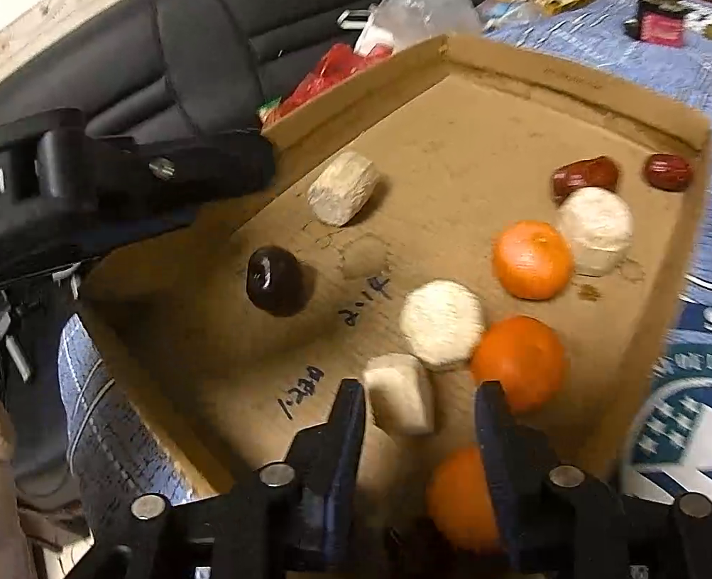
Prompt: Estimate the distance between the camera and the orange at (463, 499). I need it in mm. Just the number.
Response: 114

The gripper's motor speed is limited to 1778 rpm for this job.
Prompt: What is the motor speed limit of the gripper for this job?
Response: The motor speed limit is 1778 rpm.

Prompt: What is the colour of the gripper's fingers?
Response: The gripper's fingers are black.

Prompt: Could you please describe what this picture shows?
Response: The picture shows a black gripper over a shallow cardboard box containing orange citrus fruits, pale chunky pieces, wrinkled reddish-brown items and a dark, shiny round object.

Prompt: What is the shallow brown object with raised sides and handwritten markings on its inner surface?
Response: It is an open cardboard box.

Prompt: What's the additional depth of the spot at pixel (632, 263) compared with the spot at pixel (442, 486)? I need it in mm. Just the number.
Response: 58

